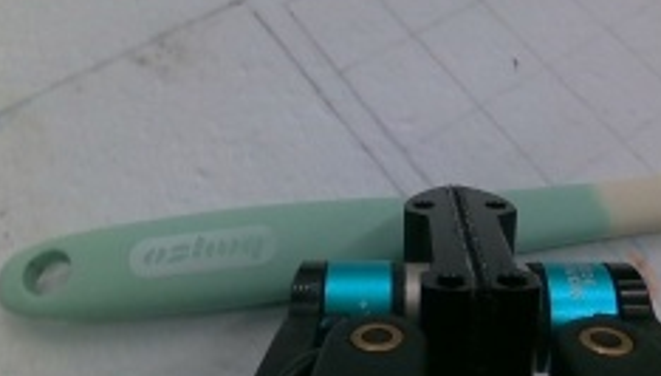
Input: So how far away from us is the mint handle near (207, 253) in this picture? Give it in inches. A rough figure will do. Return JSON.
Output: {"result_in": 4}
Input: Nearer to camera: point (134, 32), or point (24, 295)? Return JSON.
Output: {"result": "point (24, 295)"}
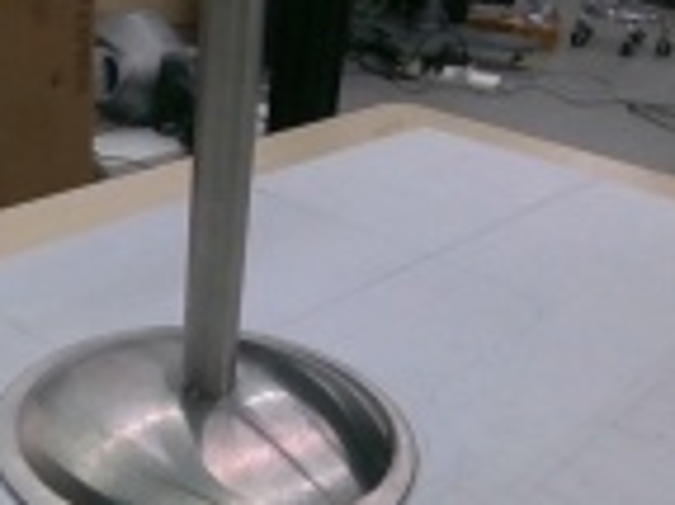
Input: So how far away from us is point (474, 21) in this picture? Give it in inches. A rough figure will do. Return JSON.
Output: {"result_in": 163}
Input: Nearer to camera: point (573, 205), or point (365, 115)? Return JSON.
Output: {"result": "point (573, 205)"}
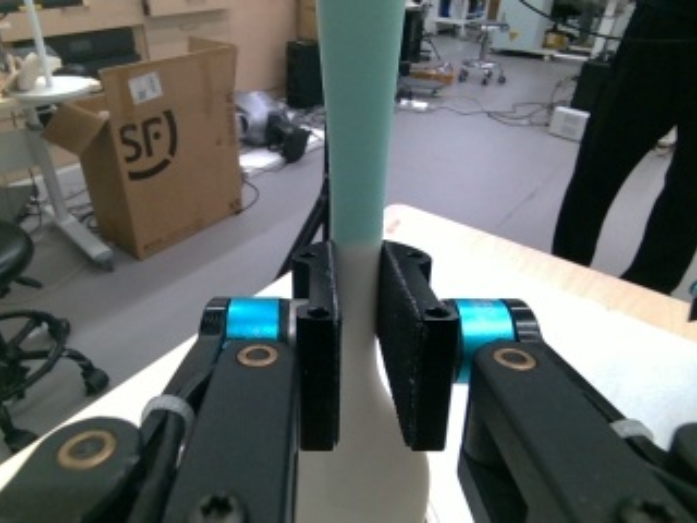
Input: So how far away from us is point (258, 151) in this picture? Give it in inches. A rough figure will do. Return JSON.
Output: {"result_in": 99}
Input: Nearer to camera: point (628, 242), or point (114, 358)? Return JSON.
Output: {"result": "point (114, 358)"}
